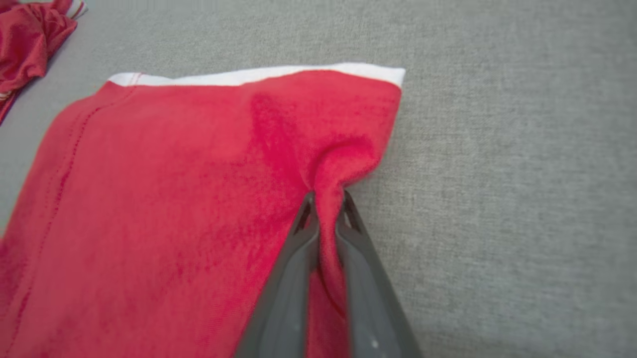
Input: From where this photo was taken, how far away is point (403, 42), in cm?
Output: 13.6 centimetres
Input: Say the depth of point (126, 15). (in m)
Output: 0.269 metres
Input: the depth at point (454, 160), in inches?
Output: 4.2 inches
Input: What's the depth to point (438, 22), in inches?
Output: 5.3 inches
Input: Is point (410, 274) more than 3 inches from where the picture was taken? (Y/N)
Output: Y
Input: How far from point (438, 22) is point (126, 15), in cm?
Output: 33.2 centimetres
